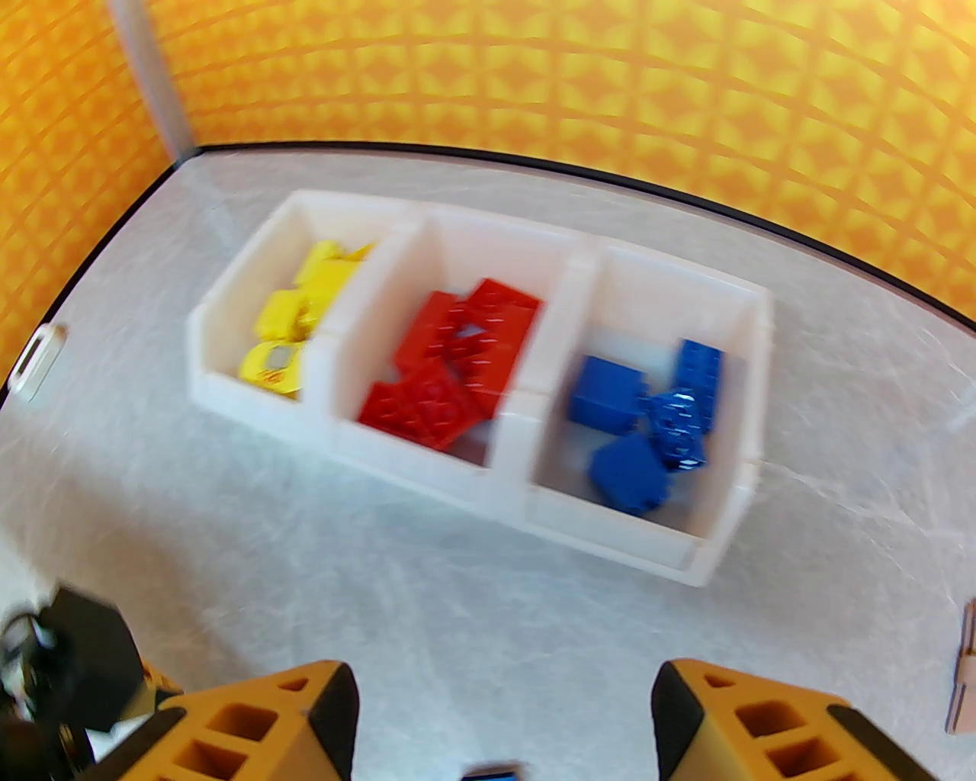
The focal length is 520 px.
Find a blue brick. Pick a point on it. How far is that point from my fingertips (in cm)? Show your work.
Where the fingertips would meet: pixel (503, 672), depth ≈ 9.0 cm
Blue brick: pixel (608, 391), depth ≈ 30.2 cm
Ahead = object depth - fingertip depth = 30.2 - 9.0 = 21.2 cm
Right of the fingertips ≈ 6.7 cm
Down from the fingertips ≈ -6.5 cm
Straight-line distance = √(ahead² + right² + down²) = √(21.2² + 6.7² + (-6.5)²) = 23.2 cm
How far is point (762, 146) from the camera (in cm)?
37.1
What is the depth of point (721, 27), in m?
0.29
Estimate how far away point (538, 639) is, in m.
0.27
